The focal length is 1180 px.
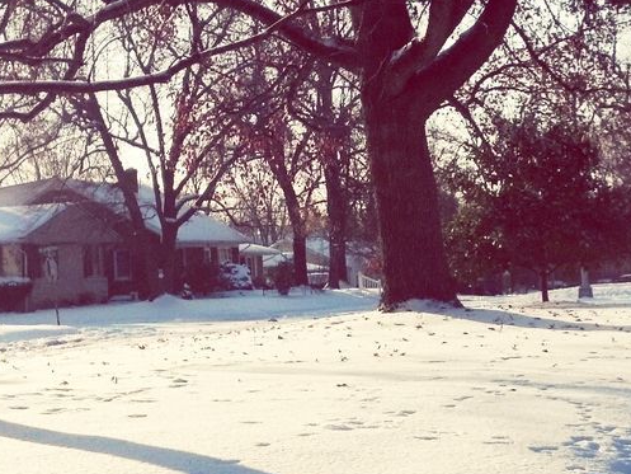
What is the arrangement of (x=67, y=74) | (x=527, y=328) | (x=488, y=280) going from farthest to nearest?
(x=488, y=280) → (x=527, y=328) → (x=67, y=74)

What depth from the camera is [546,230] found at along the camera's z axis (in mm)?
25754

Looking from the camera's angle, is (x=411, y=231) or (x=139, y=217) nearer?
(x=411, y=231)

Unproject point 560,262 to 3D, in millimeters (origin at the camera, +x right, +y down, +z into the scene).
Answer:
(5463, 569, 26013)

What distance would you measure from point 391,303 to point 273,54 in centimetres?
414

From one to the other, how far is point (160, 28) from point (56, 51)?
6.70ft

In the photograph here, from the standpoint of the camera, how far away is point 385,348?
1309cm

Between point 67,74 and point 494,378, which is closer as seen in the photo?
point 494,378

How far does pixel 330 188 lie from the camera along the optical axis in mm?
21267

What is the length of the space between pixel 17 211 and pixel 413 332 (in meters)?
35.8

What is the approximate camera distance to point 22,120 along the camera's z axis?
12.8 metres

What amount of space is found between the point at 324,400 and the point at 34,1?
22.9 ft

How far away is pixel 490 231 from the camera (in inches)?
1035

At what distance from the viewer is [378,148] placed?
16.9m

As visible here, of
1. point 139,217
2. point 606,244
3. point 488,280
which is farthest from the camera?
point 488,280

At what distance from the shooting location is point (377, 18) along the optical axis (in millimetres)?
15852

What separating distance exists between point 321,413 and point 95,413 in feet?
5.91

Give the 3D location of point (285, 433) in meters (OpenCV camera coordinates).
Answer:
(-0.19, 1.24, 7.53)

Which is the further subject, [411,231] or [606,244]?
[606,244]

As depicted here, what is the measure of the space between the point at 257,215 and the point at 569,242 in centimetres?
972

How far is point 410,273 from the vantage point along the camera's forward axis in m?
17.4

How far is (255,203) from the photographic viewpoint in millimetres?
17547

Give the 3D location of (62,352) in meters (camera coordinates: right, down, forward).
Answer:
(-4.01, 1.84, 19.32)
